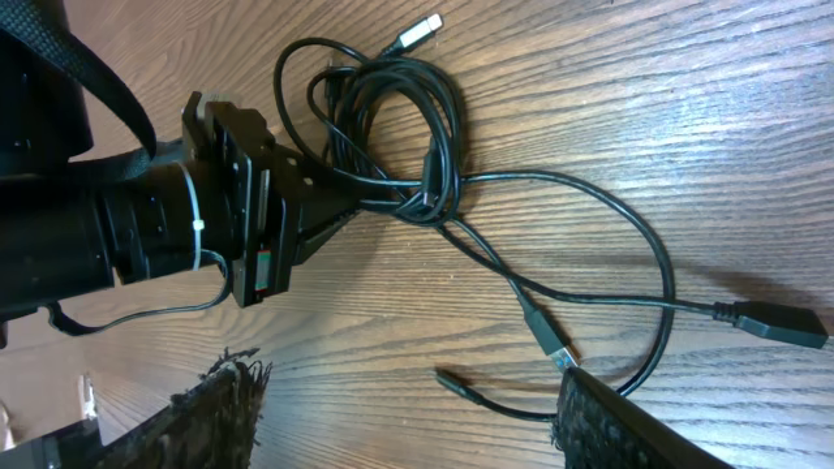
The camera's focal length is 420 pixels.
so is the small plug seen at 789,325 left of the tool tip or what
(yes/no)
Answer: no
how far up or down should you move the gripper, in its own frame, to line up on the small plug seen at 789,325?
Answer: down 3.1 centimeters
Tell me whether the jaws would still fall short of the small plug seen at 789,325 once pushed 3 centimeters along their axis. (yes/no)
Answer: yes
